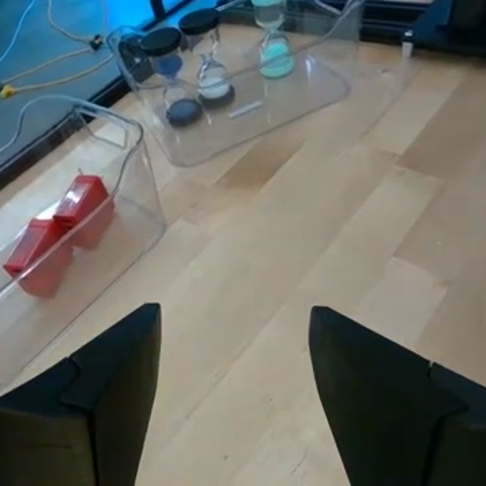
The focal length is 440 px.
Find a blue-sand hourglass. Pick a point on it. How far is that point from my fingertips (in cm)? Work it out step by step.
Where the fingertips would meet: pixel (233, 324), depth ≈ 11.0 cm
Blue-sand hourglass: pixel (159, 42), depth ≈ 46.8 cm
Ahead = object depth − fingertip depth = 46.8 − 11.0 = 35.8 cm
Right of the fingertips ≈ -4.6 cm
Down from the fingertips ≈ -24.0 cm
Straight-line distance = √(ahead² + right² + down²) = √(35.8² + (-4.6)² + (-24.0)²) = 43.3 cm
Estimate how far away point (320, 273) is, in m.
0.353
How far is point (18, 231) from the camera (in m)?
0.480
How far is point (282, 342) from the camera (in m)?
0.322
